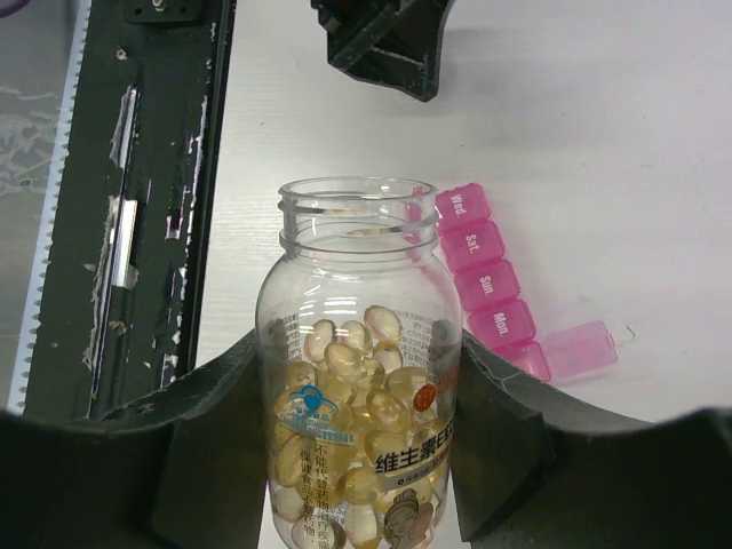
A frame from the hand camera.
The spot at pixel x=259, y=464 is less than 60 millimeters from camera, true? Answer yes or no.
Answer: no
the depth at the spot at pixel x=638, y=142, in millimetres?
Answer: 327 millimeters
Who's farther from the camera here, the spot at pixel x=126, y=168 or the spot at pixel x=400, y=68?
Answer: the spot at pixel x=126, y=168
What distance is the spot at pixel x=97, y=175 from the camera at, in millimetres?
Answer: 357 millimeters
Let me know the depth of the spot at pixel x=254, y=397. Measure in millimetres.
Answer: 105 millimeters
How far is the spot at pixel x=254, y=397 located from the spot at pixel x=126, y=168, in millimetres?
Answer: 322 millimeters
